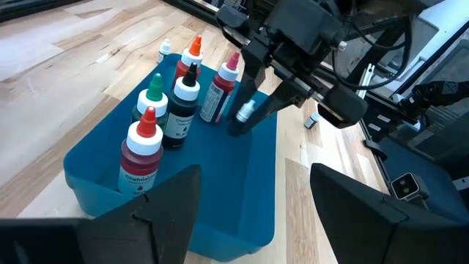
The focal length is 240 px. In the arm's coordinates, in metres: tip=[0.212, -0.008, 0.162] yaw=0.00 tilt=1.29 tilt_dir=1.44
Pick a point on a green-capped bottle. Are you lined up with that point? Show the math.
Green-capped bottle: at (153, 99)
Where the gripper would land if it went straight down: below the picture
Offset right in the picture ≈ -0.069 m
Offset up in the picture ≈ 0.119 m
Picture right, in the arm's axes = (cos(yaw), sin(yaw)) = (cos(0.00), sin(0.00)) = (1.000, 0.000)
Picture up, in the arm's axes = (-sin(yaw), cos(yaw)) = (0.000, 1.000)
Move = offset right * picture right + offset up * picture up = -0.069 * (1.000, 0.000) + 0.119 * (0.000, 1.000) = (-0.069, 0.119) m
Target = tip + move = (0.212, -0.008) + (-0.069, 0.119) = (0.143, 0.111) m
Distance to move = sqrt((-0.069)^2 + 0.119^2) = 0.138 m
Lined up (within 0.02 m)? 0.138 >= 0.02, so no
